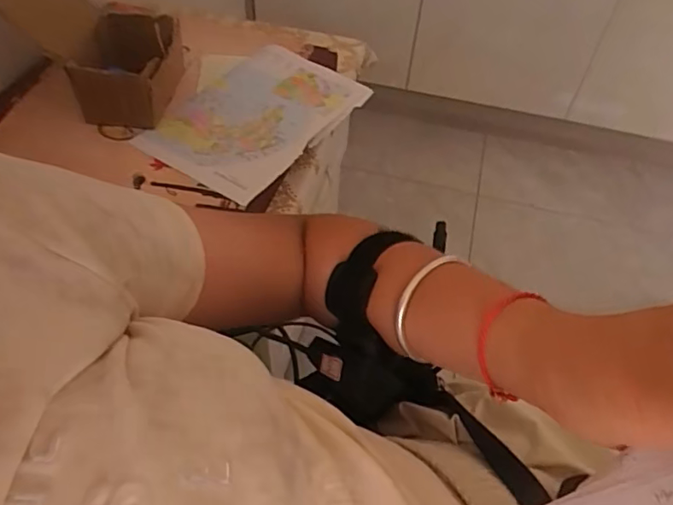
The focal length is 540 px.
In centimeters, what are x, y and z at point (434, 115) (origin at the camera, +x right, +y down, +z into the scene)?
(23.1, -32.3, 128.0)

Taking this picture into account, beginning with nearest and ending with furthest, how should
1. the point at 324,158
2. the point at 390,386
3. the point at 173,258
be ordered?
the point at 173,258, the point at 390,386, the point at 324,158

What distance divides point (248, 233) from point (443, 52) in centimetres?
105.2

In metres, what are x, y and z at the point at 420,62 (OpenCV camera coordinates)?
(0.195, -0.441, 1.257)

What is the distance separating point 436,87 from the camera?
4.434 feet

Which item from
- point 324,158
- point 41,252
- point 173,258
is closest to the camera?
point 41,252

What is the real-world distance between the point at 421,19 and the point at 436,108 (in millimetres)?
220

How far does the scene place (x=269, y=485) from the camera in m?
0.17

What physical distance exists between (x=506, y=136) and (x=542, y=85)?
0.21 m

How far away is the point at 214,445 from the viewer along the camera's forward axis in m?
0.17

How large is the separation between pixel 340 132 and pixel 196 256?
51.6cm

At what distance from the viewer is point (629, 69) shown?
1.31 meters

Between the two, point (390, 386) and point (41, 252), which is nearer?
point (41, 252)

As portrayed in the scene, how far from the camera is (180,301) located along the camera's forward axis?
0.861ft

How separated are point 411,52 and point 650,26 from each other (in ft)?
1.75

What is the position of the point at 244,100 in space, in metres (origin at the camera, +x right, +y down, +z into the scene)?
(-0.108, -0.179, 0.637)

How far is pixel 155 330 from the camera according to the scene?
0.21 metres

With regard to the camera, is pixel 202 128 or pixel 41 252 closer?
pixel 41 252

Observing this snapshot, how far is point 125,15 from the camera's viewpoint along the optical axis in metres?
0.63

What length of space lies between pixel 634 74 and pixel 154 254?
140.9cm

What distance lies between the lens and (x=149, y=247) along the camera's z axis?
0.26 m

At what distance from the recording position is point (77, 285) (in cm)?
19.5

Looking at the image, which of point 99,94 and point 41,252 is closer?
point 41,252
